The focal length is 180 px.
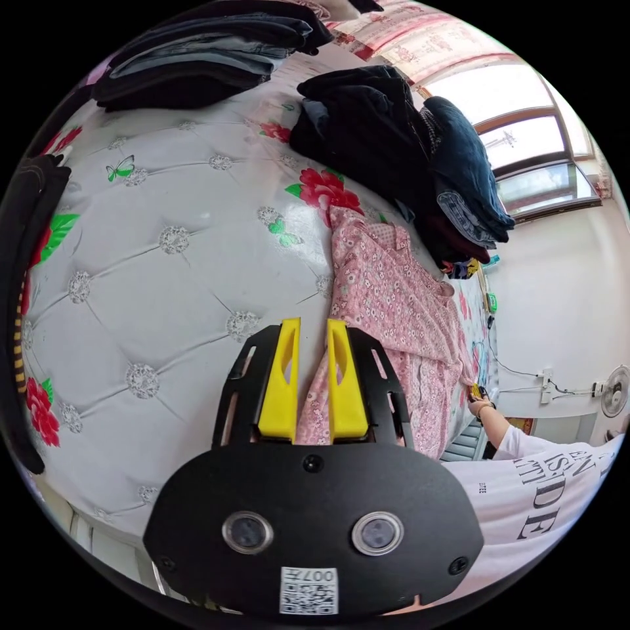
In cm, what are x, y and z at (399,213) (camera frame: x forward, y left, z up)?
(40.1, -21.0, 27.1)

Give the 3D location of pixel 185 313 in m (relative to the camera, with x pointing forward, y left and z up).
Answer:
(0.145, 0.121, 0.006)

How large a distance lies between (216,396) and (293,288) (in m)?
0.141

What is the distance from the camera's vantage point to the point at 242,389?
73 mm

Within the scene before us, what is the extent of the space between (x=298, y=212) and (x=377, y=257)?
0.434 feet

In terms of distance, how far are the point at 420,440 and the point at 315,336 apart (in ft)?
1.169

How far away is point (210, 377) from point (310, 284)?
0.500ft

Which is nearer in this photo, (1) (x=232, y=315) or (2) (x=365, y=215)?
(1) (x=232, y=315)

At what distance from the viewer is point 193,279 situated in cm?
15.1

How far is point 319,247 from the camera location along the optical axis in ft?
0.788

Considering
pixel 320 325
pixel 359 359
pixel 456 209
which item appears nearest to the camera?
pixel 359 359

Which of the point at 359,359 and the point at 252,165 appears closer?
the point at 359,359

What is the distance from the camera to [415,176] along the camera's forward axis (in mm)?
275

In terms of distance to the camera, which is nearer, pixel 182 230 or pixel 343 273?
pixel 182 230

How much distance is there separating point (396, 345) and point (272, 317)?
0.191 meters

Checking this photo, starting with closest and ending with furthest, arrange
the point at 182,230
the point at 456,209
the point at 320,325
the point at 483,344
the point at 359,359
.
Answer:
the point at 359,359 → the point at 182,230 → the point at 320,325 → the point at 456,209 → the point at 483,344

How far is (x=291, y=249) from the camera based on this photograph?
21.6 cm

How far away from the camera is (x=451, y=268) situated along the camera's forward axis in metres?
0.478

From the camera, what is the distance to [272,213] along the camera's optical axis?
207 millimetres

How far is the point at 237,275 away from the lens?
0.580ft

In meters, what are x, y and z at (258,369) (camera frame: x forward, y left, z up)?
(0.083, 0.028, -0.023)

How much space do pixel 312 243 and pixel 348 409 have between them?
0.215 meters

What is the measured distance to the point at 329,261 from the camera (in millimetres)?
246
